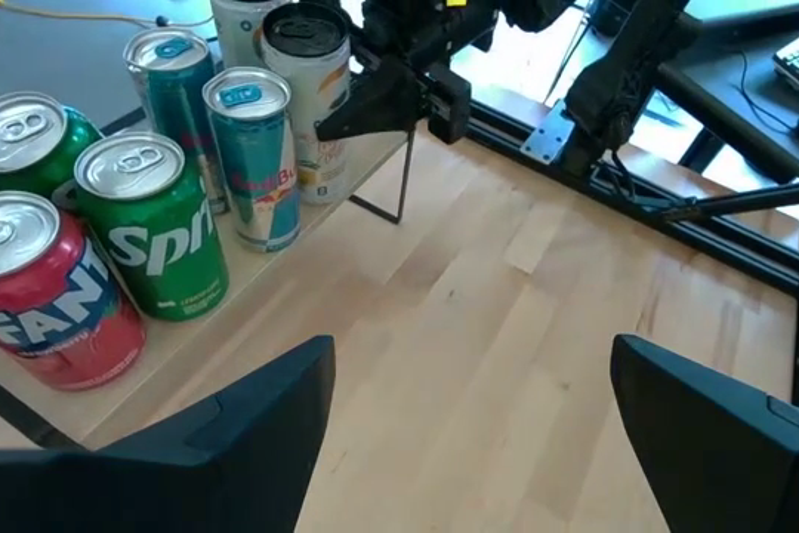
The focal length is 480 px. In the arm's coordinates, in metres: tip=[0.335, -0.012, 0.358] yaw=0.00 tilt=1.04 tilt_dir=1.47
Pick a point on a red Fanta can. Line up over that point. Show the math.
Red Fanta can: at (31, 287)
Spot straight below the gripper: below the image
Offset right in the image ≈ -0.177 m
Offset up in the image ≈ 0.079 m
Image right, in the arm's axes = (cos(yaw), sin(yaw)) = (cos(0.00), sin(0.00)) = (1.000, 0.000)
Image up, in the arm's axes = (-sin(yaw), cos(yaw)) = (0.000, 1.000)
Move = offset right * image right + offset up * image up = -0.177 * (1.000, 0.000) + 0.079 * (0.000, 1.000) = (-0.177, 0.079) m
Target = tip + move = (0.335, -0.012) + (-0.177, 0.079) = (0.158, 0.067) m
Distance to move = sqrt((-0.177)^2 + 0.079^2) = 0.194 m
Already lined up (within 0.02 m)? 0.194 >= 0.02, so no
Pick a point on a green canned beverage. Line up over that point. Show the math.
Green canned beverage: at (167, 54)
Spot straight below the gripper: below the image
Offset right in the image ≈ -0.166 m
Offset up in the image ≈ 0.253 m
Image right, in the arm's axes = (cos(yaw), sin(yaw)) = (cos(0.00), sin(0.00)) = (1.000, 0.000)
Image up, in the arm's axes = (-sin(yaw), cos(yaw)) = (0.000, 1.000)
Move = offset right * image right + offset up * image up = -0.166 * (1.000, 0.000) + 0.253 * (0.000, 1.000) = (-0.166, 0.253) m
Target = tip + move = (0.335, -0.012) + (-0.166, 0.253) = (0.169, 0.241) m
Distance to move = sqrt((-0.166)^2 + 0.253^2) = 0.303 m
Already lined up (within 0.02 m)? 0.303 >= 0.02, so no
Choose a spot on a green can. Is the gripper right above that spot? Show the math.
Green can: at (144, 206)
Spot straight below the gripper: below the image
Offset right in the image ≈ -0.144 m
Offset up in the image ≈ 0.133 m
Image right, in the arm's axes = (cos(yaw), sin(yaw)) = (cos(0.00), sin(0.00)) = (1.000, 0.000)
Image up, in the arm's axes = (-sin(yaw), cos(yaw)) = (0.000, 1.000)
Move = offset right * image right + offset up * image up = -0.144 * (1.000, 0.000) + 0.133 * (0.000, 1.000) = (-0.144, 0.133) m
Target = tip + move = (0.335, -0.012) + (-0.144, 0.133) = (0.191, 0.121) m
Distance to move = sqrt((-0.144)^2 + 0.133^2) = 0.196 m
Lined up (within 0.02 m)? 0.196 >= 0.02, so no
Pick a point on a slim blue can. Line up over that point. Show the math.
Slim blue can: at (246, 94)
Spot straight below the gripper: below the image
Offset right in the image ≈ -0.108 m
Offset up in the image ≈ 0.217 m
Image right, in the arm's axes = (cos(yaw), sin(yaw)) = (cos(0.00), sin(0.00)) = (1.000, 0.000)
Image up, in the arm's axes = (-sin(yaw), cos(yaw)) = (0.000, 1.000)
Move = offset right * image right + offset up * image up = -0.108 * (1.000, 0.000) + 0.217 * (0.000, 1.000) = (-0.108, 0.217) m
Target = tip + move = (0.335, -0.012) + (-0.108, 0.217) = (0.227, 0.205) m
Distance to move = sqrt((-0.108)^2 + 0.217^2) = 0.242 m
Already lined up (within 0.02 m)? 0.242 >= 0.02, so no
